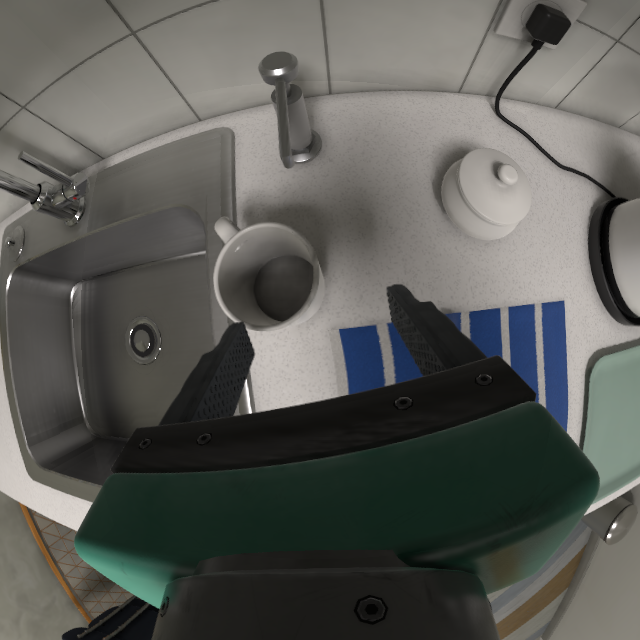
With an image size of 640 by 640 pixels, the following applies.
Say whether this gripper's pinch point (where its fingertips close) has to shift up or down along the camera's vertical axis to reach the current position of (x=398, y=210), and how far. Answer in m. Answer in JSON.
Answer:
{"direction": "up", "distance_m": 0.116}

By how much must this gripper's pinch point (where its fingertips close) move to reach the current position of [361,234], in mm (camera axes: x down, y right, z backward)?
(-89, 44, -116)

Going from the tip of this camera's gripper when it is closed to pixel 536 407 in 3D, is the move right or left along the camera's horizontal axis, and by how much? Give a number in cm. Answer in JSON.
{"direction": "right", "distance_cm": 4.6}

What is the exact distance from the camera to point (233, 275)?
246mm

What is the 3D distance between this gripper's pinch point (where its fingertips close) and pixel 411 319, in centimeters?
7.0

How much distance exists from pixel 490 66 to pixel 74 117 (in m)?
0.50

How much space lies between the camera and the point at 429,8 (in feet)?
0.53

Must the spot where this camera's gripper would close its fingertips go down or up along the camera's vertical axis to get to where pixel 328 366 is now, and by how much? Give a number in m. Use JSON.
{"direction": "down", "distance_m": 0.046}

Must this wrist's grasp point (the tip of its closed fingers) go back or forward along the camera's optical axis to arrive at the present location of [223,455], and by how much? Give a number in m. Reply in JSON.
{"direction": "back", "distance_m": 0.122}

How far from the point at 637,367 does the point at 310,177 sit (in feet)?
1.72

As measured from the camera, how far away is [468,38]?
0.632ft

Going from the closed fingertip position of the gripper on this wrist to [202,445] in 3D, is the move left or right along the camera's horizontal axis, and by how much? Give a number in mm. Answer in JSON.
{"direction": "left", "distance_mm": 28}

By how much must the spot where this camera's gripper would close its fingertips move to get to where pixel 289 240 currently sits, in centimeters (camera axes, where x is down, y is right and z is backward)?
(-6.6, -2.4, -5.7)

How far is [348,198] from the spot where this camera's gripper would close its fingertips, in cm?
17.7

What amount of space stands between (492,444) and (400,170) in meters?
0.32

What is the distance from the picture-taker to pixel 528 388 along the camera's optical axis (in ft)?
0.19

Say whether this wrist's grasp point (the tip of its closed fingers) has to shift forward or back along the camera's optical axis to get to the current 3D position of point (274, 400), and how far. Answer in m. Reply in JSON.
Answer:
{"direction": "forward", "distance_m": 0.123}

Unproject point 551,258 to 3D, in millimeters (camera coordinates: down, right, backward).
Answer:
(-73, 274, -283)

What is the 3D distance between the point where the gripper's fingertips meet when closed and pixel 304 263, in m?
0.13

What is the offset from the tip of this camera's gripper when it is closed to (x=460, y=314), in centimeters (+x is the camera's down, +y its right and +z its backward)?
(-0.7, 14.6, -10.5)
